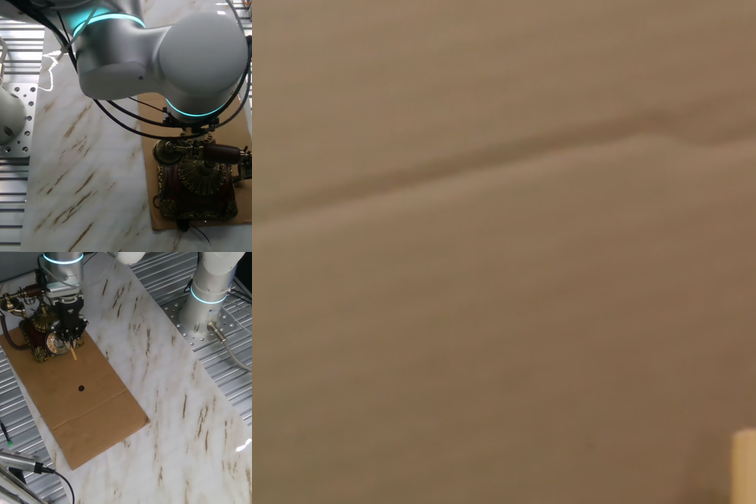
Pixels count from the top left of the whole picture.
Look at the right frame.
pixel x=482, y=459 depth:
30cm
range pixel x=293, y=410 to pixel x=482, y=459:
4cm
pixel x=675, y=28 z-depth:
31cm
